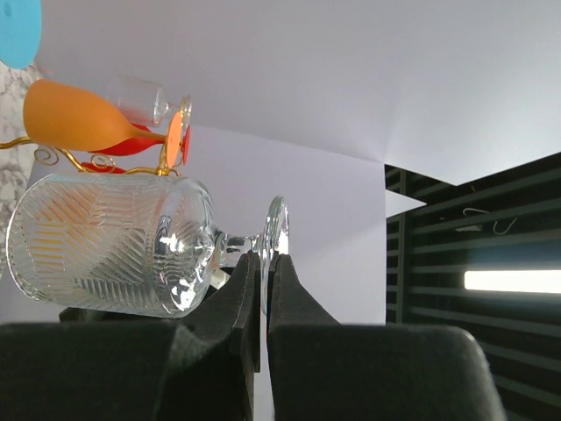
Let me know whether point (216, 311) is farther from the camera than 100 millimeters.
=> no
Determine whether point (383, 246) is positioned at a distance of less than 1900 millimeters from the camera.
=> yes
How far does point (70, 316) lie from the point of view of this shot in mm? A rough figure will do.
=> 240 millimeters
Let me know whether point (517, 252) is farther from the camera than 3800 millimeters.
=> no
What's the depth of point (256, 211) in this frame in mm? A rough figure will do.
=> 941 millimeters
I need to know which of point (67, 118) and point (379, 231) is farther from the camera.
=> point (379, 231)
How far is point (67, 118) from point (256, 211) in mm? A rough figure will do.
=> 574 millimeters
